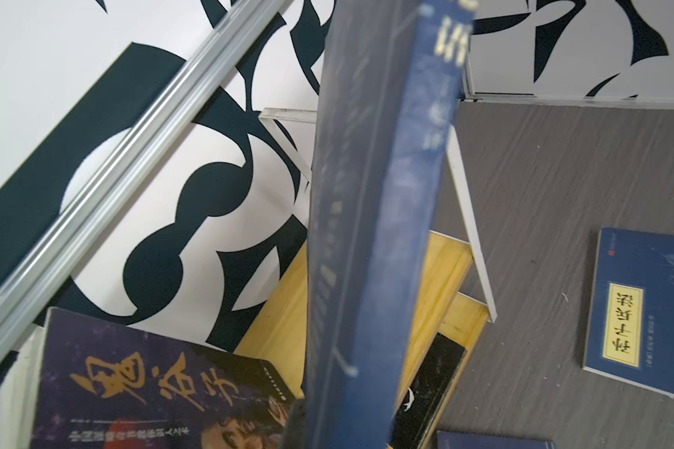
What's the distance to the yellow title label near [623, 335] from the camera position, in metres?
Roughly 0.361 metres
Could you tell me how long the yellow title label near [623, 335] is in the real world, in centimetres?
Roughly 9.0 centimetres
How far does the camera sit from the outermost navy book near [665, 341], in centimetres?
Roughly 34.2 centimetres
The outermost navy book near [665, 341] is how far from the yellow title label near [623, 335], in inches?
Roughly 1.4 inches
